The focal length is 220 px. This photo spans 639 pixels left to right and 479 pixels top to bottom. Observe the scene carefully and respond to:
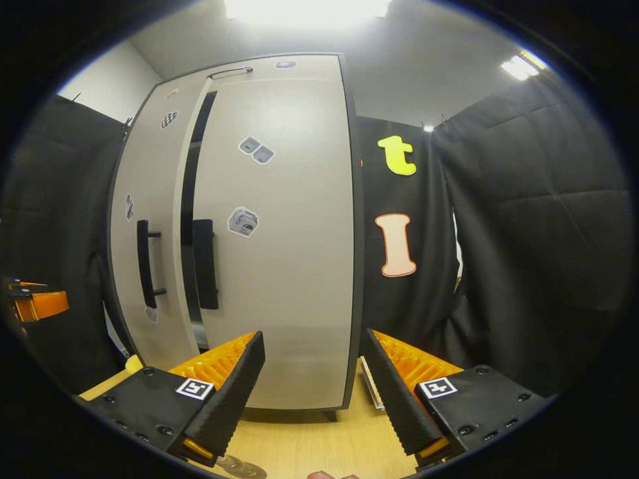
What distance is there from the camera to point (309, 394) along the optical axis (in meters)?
0.320

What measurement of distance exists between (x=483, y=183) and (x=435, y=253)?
450mm

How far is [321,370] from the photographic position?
31.7 cm

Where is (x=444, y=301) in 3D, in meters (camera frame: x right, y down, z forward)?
(0.636, 0.353, 0.898)

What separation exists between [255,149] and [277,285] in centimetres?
23.7

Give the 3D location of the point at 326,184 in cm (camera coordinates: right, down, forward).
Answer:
(1.1, -9.4, 30.8)

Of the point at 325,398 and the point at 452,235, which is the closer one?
the point at 325,398

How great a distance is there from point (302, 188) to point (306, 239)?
0.085 m

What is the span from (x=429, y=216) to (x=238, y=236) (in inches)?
37.70

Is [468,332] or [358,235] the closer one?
[358,235]

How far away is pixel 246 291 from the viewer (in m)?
0.288

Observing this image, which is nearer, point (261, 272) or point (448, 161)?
point (261, 272)

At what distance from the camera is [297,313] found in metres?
0.303

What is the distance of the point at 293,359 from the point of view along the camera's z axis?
1.009 ft

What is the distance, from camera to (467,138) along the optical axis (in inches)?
28.57

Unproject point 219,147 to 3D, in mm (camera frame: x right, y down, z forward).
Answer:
(-155, -165, 277)

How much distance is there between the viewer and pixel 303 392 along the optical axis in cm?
31.7

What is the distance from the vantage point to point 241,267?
0.937ft

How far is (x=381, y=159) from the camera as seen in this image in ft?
3.205

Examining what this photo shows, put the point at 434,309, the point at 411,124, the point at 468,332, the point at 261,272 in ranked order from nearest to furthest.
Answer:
1. the point at 261,272
2. the point at 468,332
3. the point at 434,309
4. the point at 411,124

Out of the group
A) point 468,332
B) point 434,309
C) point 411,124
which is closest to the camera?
point 468,332

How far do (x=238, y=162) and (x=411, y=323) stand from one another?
1.035m

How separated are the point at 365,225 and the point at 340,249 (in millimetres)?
634
